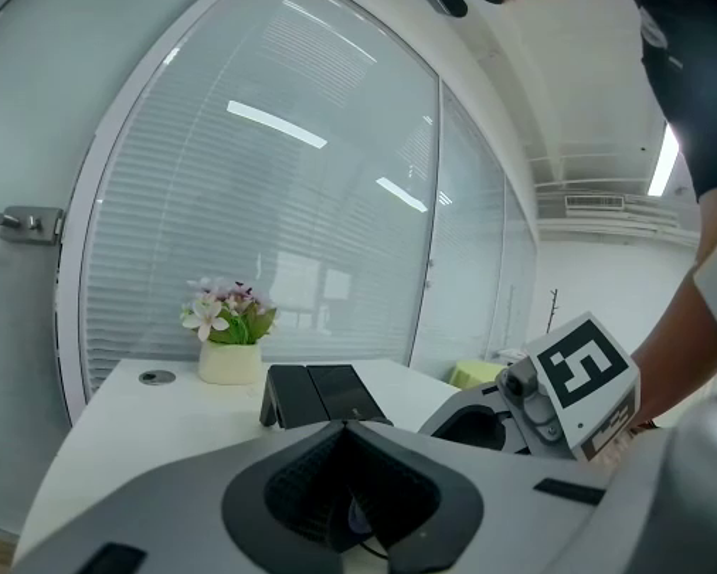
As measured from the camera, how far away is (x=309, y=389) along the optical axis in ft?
0.695

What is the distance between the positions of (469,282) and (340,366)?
3.748 ft

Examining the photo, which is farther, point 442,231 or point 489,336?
point 489,336

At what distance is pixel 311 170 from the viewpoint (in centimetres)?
56.6

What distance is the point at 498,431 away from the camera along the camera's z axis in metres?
0.139

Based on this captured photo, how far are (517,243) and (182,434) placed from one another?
8.720ft

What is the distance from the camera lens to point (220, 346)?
31.9cm

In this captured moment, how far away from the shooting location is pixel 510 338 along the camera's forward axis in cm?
205.0

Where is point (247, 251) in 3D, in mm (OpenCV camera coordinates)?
(-263, -90, 475)

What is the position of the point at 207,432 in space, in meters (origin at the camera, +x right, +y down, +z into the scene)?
(-0.184, 0.174, 0.187)

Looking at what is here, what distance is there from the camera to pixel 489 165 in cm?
142.1

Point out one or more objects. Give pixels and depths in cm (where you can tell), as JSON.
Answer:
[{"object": "flower pot", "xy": [226, 360], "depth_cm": 32.2}, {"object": "glass wall", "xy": [301, 193]}]

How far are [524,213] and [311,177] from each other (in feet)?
8.752

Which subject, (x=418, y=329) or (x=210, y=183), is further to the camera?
(x=418, y=329)

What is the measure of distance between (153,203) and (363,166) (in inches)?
23.52

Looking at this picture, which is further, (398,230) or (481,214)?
(481,214)

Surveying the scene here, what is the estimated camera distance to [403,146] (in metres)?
0.794

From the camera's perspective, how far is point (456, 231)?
1.063 metres
